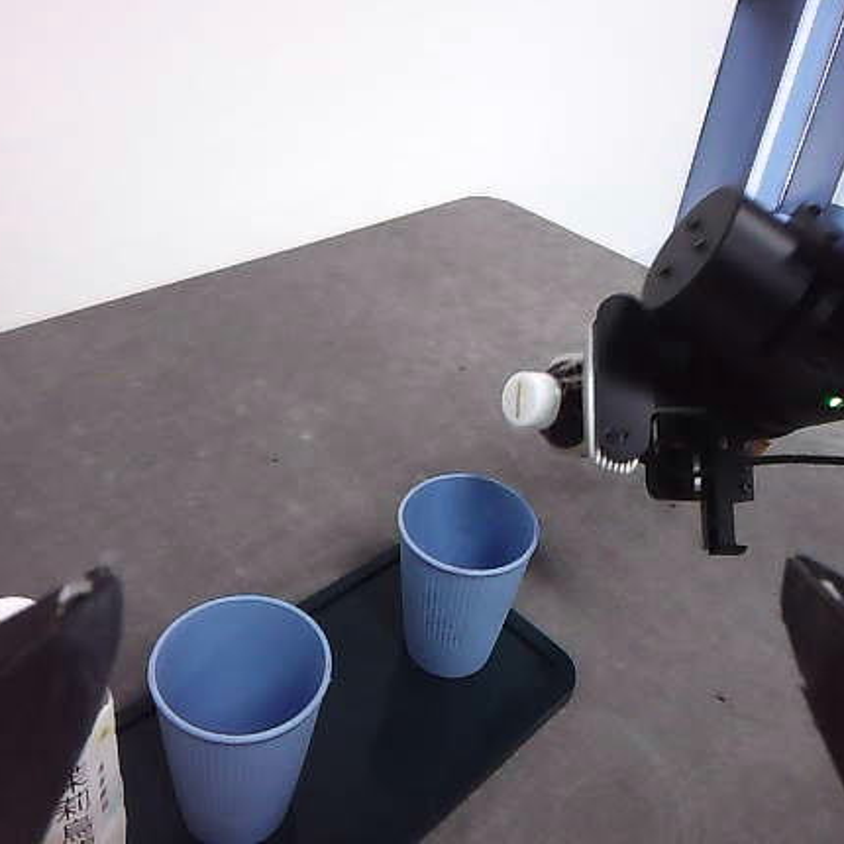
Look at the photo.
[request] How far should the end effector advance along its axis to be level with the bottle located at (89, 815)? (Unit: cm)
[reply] roughly 15.3 cm
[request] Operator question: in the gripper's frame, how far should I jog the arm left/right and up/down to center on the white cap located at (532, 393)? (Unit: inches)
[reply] 1.6 in right, 4.0 in down
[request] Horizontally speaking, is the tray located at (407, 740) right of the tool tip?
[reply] no
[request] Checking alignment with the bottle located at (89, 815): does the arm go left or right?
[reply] left
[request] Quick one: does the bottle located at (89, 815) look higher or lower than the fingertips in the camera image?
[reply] lower
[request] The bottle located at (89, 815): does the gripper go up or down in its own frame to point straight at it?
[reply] down
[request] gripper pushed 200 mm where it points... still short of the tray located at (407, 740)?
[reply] yes
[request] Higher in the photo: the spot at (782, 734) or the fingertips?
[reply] the fingertips
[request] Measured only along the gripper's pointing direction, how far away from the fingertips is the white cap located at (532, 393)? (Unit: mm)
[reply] roughly 328 mm
